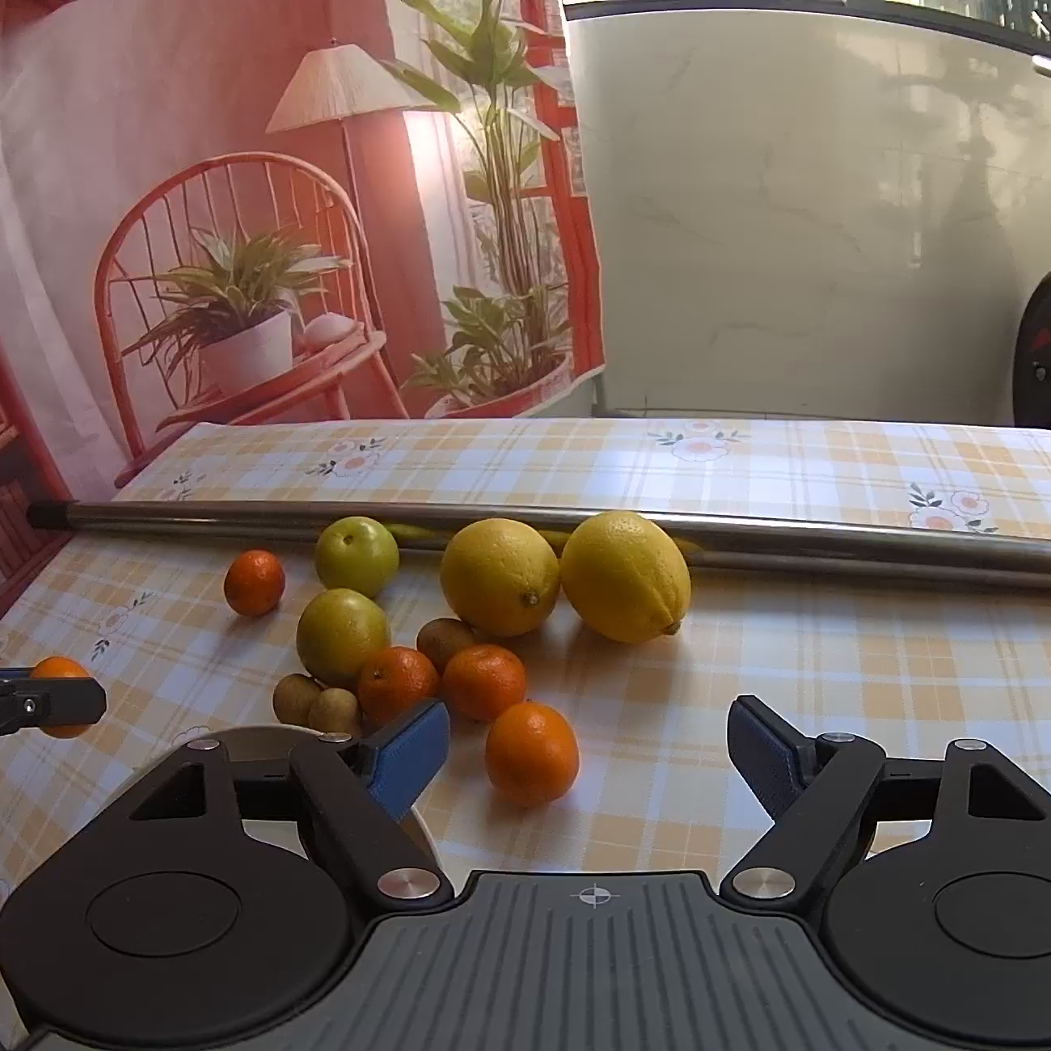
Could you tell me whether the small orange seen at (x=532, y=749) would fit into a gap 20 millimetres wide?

nope

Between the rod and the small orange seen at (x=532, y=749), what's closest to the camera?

the small orange

